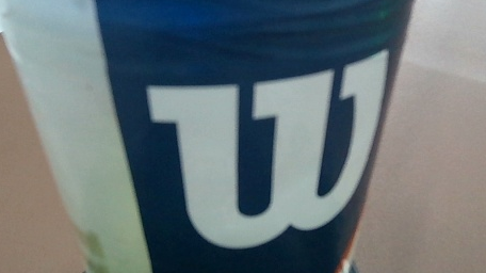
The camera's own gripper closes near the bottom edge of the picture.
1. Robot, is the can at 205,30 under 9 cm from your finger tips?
No.
